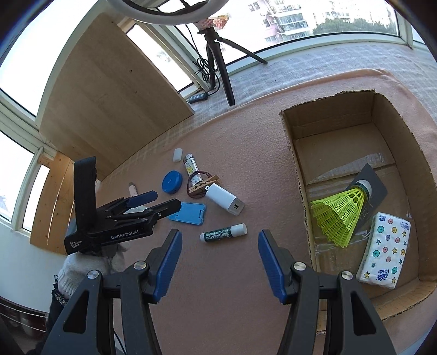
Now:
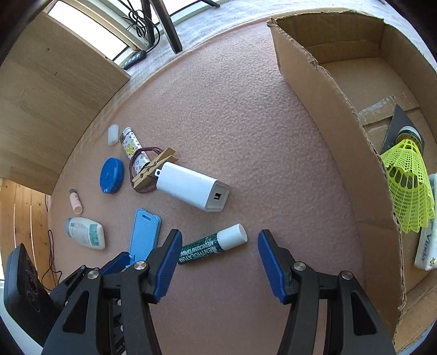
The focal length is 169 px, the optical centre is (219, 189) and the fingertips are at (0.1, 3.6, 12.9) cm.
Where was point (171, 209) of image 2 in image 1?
[210, 209]
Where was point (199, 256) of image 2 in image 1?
[218, 237]
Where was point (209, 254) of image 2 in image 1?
[224, 237]
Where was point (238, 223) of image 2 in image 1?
[243, 223]
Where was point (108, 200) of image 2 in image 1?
[165, 197]
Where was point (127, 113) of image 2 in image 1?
[190, 142]
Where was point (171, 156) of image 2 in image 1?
[216, 180]
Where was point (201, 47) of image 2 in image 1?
[247, 106]
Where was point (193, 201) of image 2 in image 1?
[223, 204]
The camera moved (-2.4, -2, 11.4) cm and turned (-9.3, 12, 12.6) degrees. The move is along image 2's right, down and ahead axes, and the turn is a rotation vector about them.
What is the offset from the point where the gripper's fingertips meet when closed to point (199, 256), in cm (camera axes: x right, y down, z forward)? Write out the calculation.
Match in image 1: (218, 237)
Lens distortion: small
With the camera's turn undone = (218, 237) rotated by (9.3, -12, -12.6) degrees = (190, 212)
Shift in y = 212 - 256 = -44 px
Pixels from centre = 212 - 189 = 23 px
Depth = (focal length · move down - pixels from centre · move ahead) / shift = (169 · (-2) - 23 · 11.4) / (-44) = (-338 - 262.2) / (-44) = -600.2 / (-44) = 13.6 cm
Right of the camera ≈ -1.7 cm
Down from the camera ≈ 5.7 cm
Offset = (right, down, depth) - fingertips = (-1.7, 5.7, 13.6) - (0.1, 3.6, 12.9) = (-1.8, 2.1, 0.7) cm
Would the fingertips close on that exact spot? no
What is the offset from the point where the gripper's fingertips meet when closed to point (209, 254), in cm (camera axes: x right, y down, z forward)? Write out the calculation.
Match in image 1: (224, 237)
Lens distortion: small
With the camera's turn undone = (224, 237) rotated by (9.3, -12, -12.6) degrees = (196, 211)
Shift in y = 211 - 254 = -43 px
Pixels from centre = 211 - 189 = 22 px
Depth = (focal length · move down - pixels from centre · move ahead) / shift = (169 · (-2) - 22 · 11.4) / (-43) = (-338 - 250.8) / (-43) = -588.8 / (-43) = 13.7 cm
Right of the camera ≈ -0.8 cm
Down from the camera ≈ 5.6 cm
Offset = (right, down, depth) - fingertips = (-0.8, 5.6, 13.7) - (0.1, 3.6, 12.9) = (-0.9, 2.0, 0.8) cm
Would the fingertips close on that exact spot? no
